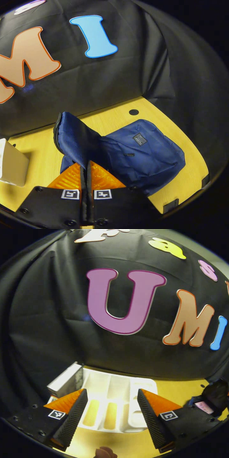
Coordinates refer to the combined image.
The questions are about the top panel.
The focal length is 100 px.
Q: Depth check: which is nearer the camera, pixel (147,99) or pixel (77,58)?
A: pixel (77,58)
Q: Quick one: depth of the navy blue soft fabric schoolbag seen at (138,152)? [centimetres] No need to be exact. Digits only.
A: 29
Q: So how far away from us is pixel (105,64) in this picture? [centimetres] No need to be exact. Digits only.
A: 38
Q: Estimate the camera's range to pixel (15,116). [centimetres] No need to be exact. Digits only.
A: 31
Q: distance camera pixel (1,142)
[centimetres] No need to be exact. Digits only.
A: 19
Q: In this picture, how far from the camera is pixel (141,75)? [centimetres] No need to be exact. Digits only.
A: 49
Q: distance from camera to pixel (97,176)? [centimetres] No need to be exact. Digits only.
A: 9
